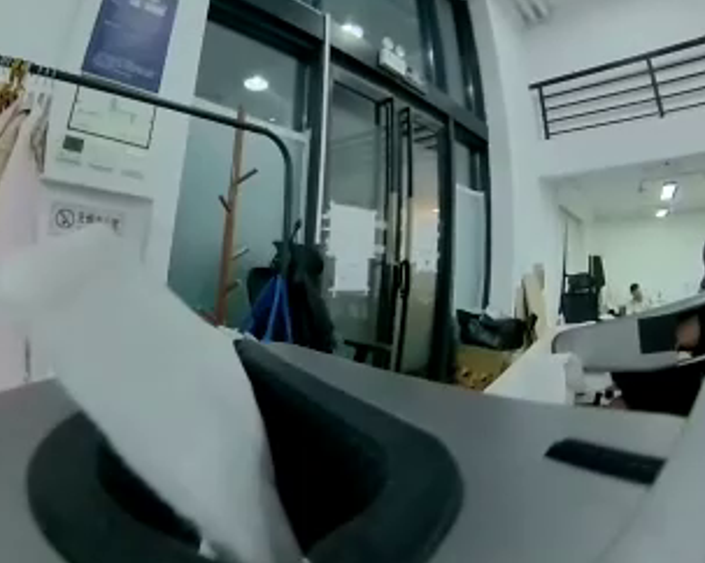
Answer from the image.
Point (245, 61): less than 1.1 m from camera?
nope
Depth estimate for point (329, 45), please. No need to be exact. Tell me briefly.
The photo places point (329, 45) at a depth of 2.0 m.
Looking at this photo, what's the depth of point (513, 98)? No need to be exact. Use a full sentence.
In this image, the depth of point (513, 98) is roughly 4.2 m.
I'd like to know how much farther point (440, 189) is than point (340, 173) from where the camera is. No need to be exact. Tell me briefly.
The extra depth of point (440, 189) over point (340, 173) is 1.0 m.
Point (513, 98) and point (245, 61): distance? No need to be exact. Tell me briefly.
Point (513, 98) and point (245, 61) are 3.8 m apart.
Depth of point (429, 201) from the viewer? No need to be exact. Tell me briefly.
Point (429, 201) has a depth from the camera of 3.1 m.
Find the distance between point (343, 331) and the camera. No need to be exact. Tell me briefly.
Looking through the camera, point (343, 331) is about 2.5 m away.
